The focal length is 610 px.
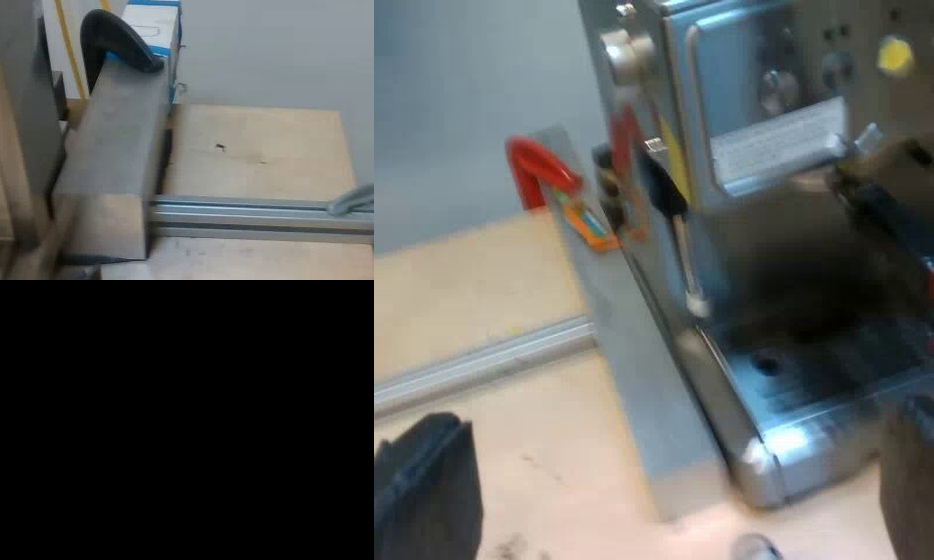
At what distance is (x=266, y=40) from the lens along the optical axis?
1.264 m

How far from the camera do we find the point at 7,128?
47.5cm

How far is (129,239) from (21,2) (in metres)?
0.223

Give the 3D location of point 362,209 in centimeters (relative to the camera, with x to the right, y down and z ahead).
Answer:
(17.6, 6.9, 59.7)

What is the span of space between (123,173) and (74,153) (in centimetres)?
5.8

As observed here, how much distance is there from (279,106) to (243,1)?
25.0 centimetres

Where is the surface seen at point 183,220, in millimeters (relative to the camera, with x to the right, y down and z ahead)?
(-3, 79, 595)

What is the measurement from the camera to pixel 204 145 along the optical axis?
2.466 feet

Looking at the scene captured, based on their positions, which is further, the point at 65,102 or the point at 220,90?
the point at 220,90

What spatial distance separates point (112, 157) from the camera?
0.590m

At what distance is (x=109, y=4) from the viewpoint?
1.263 meters

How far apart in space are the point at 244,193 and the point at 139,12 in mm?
378

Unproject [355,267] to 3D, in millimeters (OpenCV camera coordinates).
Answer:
(161, 122, 569)

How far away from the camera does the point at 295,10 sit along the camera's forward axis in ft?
4.015

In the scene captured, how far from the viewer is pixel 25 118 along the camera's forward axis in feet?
1.628

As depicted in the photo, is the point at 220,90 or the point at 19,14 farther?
the point at 220,90

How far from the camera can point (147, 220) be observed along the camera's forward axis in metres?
0.587

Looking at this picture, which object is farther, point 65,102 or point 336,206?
point 65,102

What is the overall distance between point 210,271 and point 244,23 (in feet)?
2.556

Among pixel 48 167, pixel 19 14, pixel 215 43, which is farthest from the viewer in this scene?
pixel 215 43

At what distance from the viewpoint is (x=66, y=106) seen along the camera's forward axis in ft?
2.666

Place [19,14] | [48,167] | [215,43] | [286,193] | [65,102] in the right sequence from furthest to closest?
[215,43] > [65,102] > [286,193] > [48,167] > [19,14]

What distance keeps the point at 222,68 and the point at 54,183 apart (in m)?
0.791
